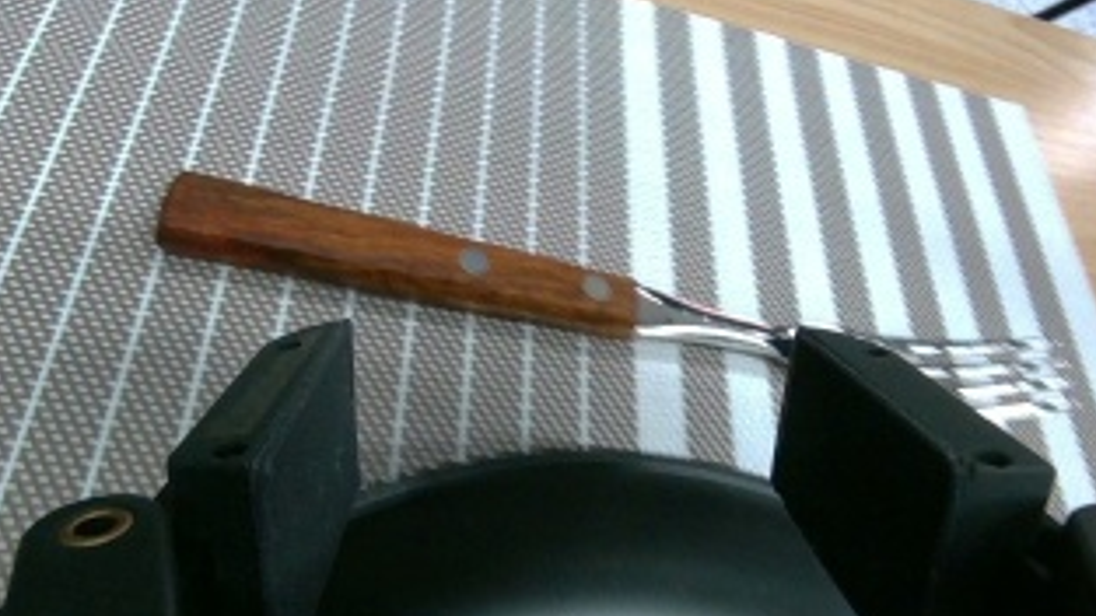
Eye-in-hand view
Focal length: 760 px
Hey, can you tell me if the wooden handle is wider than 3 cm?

no

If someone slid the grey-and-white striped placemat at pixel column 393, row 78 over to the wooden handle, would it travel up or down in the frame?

down

